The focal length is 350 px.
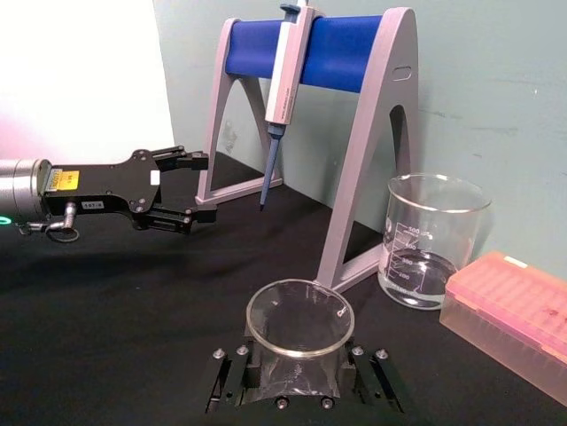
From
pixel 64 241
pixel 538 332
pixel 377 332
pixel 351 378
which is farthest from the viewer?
pixel 64 241

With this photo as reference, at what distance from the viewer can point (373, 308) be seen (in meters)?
0.364

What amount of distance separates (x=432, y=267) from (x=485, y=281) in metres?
0.046

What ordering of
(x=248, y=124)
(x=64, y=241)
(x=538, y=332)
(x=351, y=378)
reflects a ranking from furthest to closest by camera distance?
1. (x=248, y=124)
2. (x=64, y=241)
3. (x=538, y=332)
4. (x=351, y=378)

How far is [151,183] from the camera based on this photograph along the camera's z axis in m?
0.334

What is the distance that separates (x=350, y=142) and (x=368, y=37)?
97mm

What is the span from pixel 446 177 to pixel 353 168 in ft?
0.384

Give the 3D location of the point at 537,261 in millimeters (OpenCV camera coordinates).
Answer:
(256, 48, 346)

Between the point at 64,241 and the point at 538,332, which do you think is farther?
the point at 64,241

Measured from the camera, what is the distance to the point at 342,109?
0.500 meters

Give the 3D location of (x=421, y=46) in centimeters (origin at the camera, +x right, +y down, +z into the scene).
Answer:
(15.4, -18.3, 38.0)

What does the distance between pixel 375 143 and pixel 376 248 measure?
0.159 meters

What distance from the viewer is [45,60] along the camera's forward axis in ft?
2.761

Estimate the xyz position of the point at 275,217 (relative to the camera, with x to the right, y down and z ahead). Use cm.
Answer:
(-1.0, 0.7, 54.1)

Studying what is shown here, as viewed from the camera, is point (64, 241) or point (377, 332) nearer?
point (377, 332)

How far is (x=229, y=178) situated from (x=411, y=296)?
436 millimetres

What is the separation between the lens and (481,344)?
12.31 inches

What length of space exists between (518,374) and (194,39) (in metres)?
0.836

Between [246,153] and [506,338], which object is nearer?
[506,338]

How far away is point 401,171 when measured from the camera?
15.55 inches

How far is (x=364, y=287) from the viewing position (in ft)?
1.288

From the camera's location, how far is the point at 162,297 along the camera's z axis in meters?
0.375

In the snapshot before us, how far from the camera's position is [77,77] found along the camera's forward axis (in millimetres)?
889
